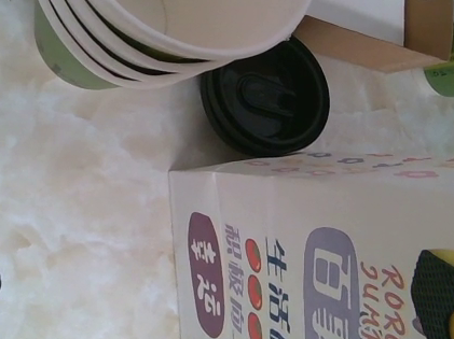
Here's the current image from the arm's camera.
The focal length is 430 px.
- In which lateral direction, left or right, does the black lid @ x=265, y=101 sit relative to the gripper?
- Right
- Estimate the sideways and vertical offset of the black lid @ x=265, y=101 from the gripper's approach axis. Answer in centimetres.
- 4 centimeters to the right / 5 centimeters down
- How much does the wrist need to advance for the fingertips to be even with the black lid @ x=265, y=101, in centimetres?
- 20 centimeters
